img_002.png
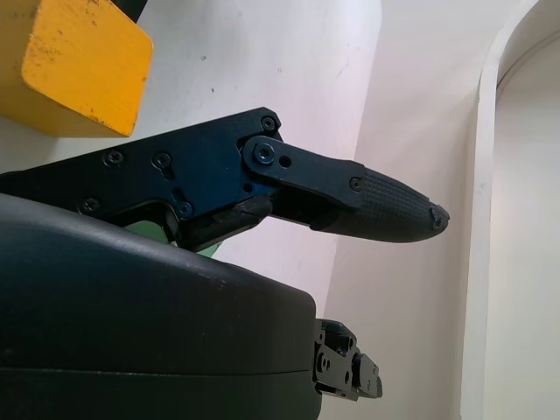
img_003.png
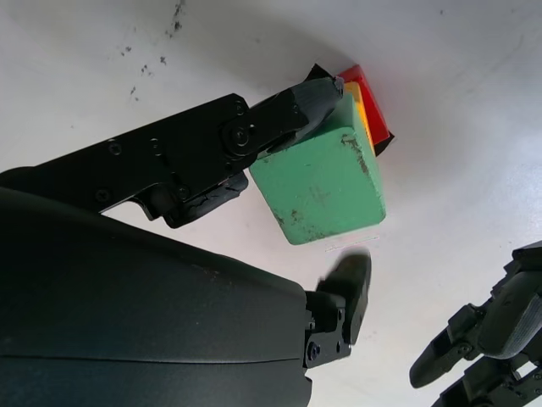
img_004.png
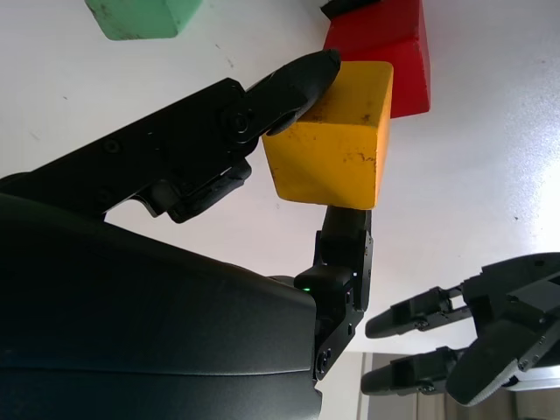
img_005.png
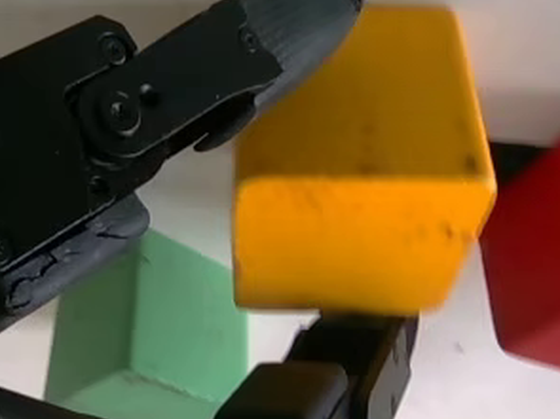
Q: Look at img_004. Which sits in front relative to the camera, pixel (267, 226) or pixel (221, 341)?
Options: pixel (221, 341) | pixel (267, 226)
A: pixel (221, 341)
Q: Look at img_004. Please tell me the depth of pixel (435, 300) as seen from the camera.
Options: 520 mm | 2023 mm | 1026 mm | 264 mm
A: 264 mm
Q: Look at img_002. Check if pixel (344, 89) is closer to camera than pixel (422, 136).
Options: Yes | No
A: Yes
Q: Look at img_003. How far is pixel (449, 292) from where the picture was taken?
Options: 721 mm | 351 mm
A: 351 mm
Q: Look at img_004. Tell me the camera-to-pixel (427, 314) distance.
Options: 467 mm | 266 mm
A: 266 mm
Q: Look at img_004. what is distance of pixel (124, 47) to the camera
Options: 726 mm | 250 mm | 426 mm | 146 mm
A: 250 mm
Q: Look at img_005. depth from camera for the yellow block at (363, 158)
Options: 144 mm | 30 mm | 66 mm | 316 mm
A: 144 mm
